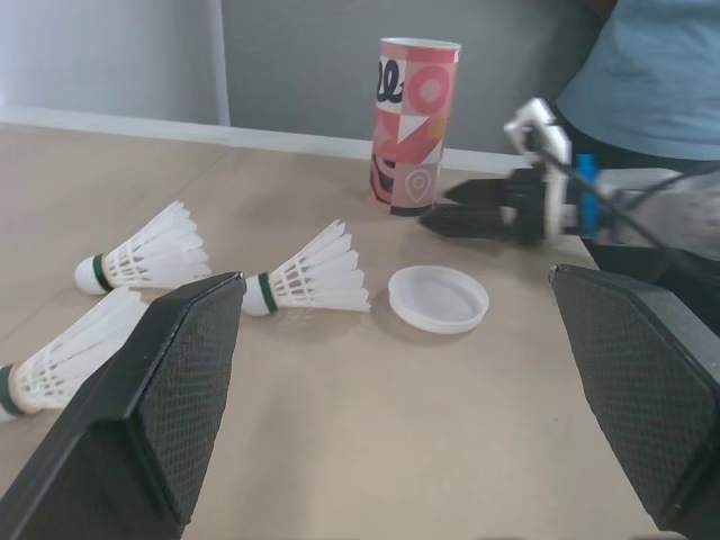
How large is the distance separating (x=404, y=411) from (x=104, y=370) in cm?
18.2

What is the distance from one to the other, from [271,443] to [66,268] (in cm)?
22.9

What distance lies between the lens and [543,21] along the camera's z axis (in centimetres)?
91.3

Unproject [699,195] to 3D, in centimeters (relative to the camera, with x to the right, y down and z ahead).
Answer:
(24.7, -5.4, 32.4)

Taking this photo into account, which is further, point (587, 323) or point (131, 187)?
point (131, 187)

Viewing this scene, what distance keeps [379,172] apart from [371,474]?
287 mm

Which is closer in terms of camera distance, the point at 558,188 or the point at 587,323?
the point at 587,323

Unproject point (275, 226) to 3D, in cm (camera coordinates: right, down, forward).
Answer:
(-8.0, -3.8, 40.2)

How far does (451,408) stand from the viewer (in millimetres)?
228

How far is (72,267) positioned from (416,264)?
26.0 cm

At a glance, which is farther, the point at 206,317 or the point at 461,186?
the point at 461,186

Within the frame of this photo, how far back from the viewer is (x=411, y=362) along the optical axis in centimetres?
25.8

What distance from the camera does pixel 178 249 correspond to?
11.54 inches

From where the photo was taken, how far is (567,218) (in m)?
0.363

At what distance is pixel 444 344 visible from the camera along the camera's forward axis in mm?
274

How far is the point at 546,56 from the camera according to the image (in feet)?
3.089

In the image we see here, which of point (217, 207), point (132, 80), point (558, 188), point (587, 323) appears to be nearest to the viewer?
point (587, 323)

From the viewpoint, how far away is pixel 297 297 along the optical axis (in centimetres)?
27.4

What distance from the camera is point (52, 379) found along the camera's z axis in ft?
0.668

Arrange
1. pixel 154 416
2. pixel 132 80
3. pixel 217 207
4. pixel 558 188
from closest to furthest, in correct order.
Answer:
pixel 154 416 < pixel 558 188 < pixel 217 207 < pixel 132 80

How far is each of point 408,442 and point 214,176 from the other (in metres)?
0.399

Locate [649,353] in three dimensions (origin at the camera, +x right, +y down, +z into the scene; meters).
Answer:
(0.044, 0.013, 0.067)

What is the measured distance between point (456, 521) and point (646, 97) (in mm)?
760
